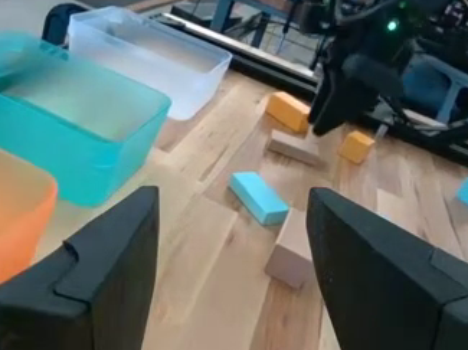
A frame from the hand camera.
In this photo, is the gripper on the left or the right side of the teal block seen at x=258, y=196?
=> Left
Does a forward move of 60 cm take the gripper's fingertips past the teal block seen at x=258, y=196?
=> Yes
